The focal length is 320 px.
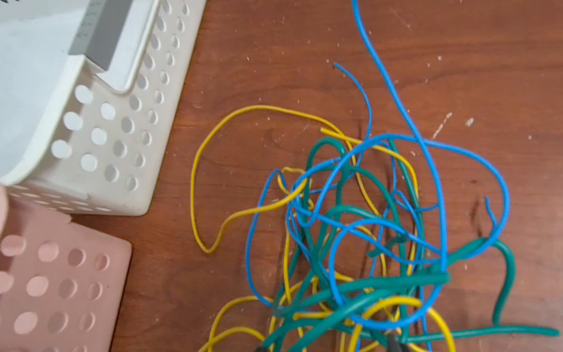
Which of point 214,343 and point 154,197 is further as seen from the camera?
point 154,197

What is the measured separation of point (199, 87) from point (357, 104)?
12.3 centimetres

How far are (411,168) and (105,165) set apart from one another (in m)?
0.17

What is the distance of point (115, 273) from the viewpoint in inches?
8.00

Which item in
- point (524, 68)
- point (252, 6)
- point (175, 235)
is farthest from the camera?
point (252, 6)

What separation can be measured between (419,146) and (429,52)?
6.3cm

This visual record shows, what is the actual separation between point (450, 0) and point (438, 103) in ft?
0.24

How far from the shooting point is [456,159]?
16.4cm

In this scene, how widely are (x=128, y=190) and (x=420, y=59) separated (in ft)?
0.63

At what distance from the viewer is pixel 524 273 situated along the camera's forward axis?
0.446 ft

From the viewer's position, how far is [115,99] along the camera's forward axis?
0.647ft

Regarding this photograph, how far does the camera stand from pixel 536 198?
0.14m

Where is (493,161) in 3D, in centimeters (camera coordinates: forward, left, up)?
(15.6, -11.3, 0.7)

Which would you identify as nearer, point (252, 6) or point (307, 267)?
point (307, 267)

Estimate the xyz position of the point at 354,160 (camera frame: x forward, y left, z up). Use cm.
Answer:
(18.5, -4.4, 0.8)

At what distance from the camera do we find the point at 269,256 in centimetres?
18.8

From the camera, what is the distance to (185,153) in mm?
238

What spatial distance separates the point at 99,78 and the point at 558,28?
0.26m

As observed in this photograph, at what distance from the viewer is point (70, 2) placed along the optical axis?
0.34 meters

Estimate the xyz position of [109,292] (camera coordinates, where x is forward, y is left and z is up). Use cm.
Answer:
(19.9, 9.3, -6.0)

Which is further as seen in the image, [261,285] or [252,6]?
[252,6]

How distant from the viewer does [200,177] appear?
22.6cm

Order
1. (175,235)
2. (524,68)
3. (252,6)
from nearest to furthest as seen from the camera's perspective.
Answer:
(524,68) < (175,235) < (252,6)
